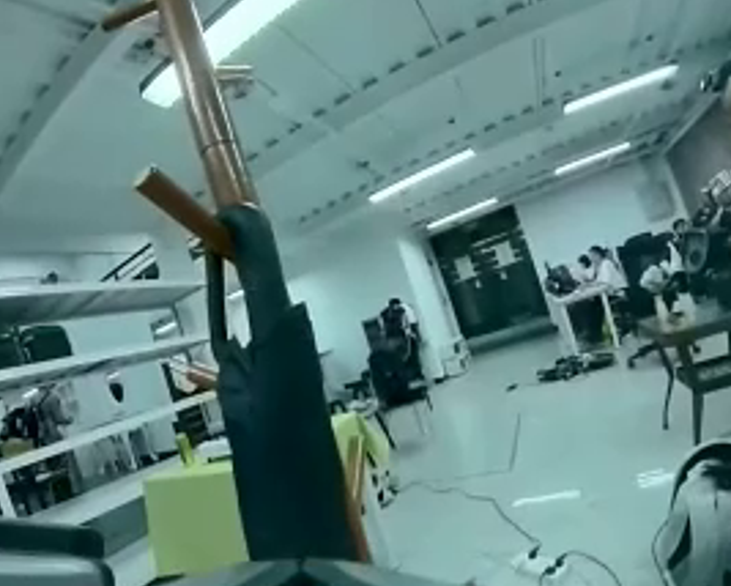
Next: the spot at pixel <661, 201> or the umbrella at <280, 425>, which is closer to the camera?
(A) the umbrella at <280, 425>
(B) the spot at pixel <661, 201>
A
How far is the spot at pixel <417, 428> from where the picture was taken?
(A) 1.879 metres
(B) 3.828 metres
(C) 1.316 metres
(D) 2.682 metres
B
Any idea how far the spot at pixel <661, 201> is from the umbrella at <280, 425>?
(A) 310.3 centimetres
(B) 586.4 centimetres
B
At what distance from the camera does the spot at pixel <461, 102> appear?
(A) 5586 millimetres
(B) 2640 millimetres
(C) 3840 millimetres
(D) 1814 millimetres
C
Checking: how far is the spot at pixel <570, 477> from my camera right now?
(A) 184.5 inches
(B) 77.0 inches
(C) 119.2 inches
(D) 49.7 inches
B
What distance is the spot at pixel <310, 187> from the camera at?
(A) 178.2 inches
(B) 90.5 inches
A
